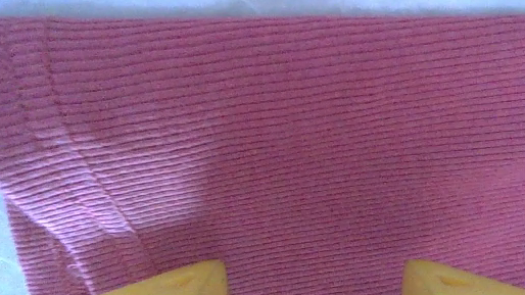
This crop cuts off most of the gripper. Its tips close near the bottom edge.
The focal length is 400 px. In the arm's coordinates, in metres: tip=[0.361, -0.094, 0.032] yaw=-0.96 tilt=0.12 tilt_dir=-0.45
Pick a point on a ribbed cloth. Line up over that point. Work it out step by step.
Ribbed cloth: pixel (314, 153)
Where the gripper would land: (309, 248)
Offset right in the image ≈ 0.001 m
Offset up in the image ≈ 0.027 m
Image right, in the arm's axes = (cos(yaw), sin(yaw)) = (cos(-0.96), sin(-0.96)) = (0.574, -0.819)
Image up, in the arm's axes = (-sin(yaw), cos(yaw)) = (0.819, 0.574)
Move = offset right × image right + offset up × image up = 0.001 × (0.574, -0.819) + 0.027 × (0.819, 0.574) = (0.023, 0.015) m
New position = tip + move = (0.361, -0.094) + (0.023, 0.015) = (0.384, -0.079) m
Distance to move = √(0.023² + 0.015²) = 0.027 m
Lined up before moving (within 0.02 m)? 0.027 ≥ 0.02, so no
